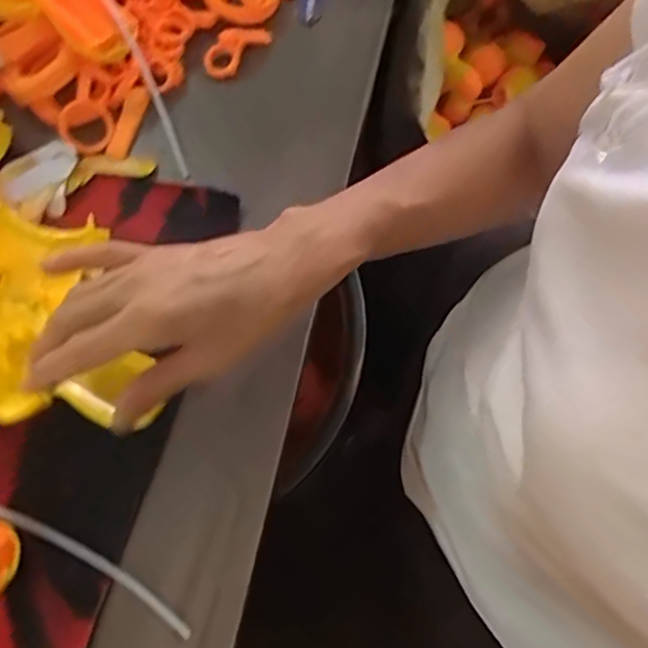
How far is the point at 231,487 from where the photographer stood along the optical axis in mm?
345

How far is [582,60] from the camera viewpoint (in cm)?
36.0

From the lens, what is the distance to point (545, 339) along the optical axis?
0.27 meters

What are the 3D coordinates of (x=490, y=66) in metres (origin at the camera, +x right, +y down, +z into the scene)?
(0.236, -0.366, 0.879)

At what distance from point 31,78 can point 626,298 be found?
1.298 feet

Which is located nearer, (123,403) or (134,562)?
(123,403)

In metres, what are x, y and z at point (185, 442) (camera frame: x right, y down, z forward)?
(-0.077, 0.066, 0.348)

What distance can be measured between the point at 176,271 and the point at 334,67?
0.757 feet

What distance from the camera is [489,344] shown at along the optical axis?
1.249 feet

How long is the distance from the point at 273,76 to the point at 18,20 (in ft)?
0.56

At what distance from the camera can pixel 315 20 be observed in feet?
1.53

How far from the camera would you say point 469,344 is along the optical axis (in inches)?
16.04

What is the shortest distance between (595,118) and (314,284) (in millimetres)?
154

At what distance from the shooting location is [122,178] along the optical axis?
416mm

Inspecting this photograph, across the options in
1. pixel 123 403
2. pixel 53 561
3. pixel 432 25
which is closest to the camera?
pixel 123 403

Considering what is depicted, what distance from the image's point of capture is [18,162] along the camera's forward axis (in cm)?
42.2

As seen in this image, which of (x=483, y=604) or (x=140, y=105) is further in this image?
(x=140, y=105)

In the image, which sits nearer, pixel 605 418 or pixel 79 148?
pixel 605 418

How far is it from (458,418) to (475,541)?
2.82 inches

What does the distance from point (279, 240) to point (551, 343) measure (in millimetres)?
138

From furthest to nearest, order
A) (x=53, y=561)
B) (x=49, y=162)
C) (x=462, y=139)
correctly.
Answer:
(x=49, y=162) → (x=462, y=139) → (x=53, y=561)

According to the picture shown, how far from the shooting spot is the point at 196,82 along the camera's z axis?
44.5 centimetres

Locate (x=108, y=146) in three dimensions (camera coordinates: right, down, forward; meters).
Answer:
(-0.148, -0.123, 0.427)
